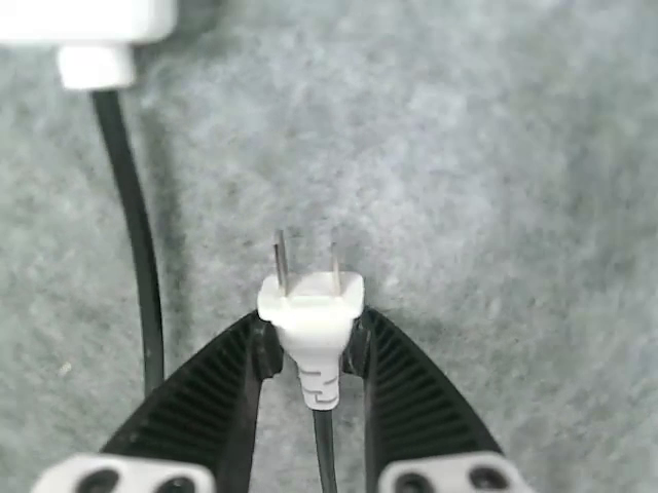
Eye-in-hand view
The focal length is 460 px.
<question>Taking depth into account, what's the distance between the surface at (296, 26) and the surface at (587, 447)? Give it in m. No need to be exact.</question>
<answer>I'd say 0.14 m.</answer>
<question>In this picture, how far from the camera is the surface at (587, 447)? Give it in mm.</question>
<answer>The depth is 141 mm.</answer>
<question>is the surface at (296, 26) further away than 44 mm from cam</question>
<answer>Yes.</answer>
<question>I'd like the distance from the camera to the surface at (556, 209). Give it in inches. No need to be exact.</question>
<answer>I'd say 4 in.</answer>
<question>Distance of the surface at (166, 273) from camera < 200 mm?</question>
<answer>Yes.</answer>
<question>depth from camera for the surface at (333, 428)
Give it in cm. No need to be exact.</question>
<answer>Maybe 13 cm.</answer>
